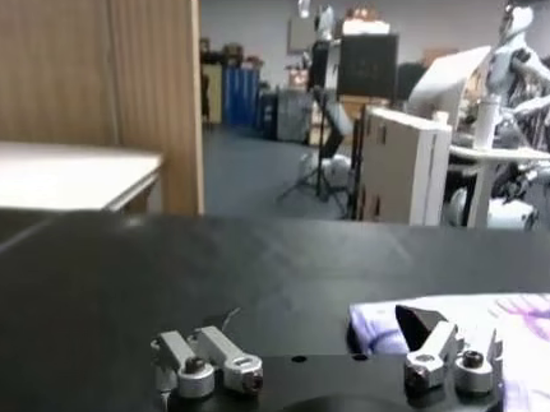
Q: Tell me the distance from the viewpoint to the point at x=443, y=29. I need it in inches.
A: The point at x=443, y=29 sits about 263.4 inches away.
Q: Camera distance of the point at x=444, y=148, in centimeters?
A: The point at x=444, y=148 sits about 133.1 centimeters away.
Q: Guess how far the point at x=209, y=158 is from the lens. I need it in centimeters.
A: 508.7 centimeters.
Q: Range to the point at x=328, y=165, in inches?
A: 151.9 inches.
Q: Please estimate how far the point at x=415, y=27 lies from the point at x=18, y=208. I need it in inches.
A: 284.3 inches
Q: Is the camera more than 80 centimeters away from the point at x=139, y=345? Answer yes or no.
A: no
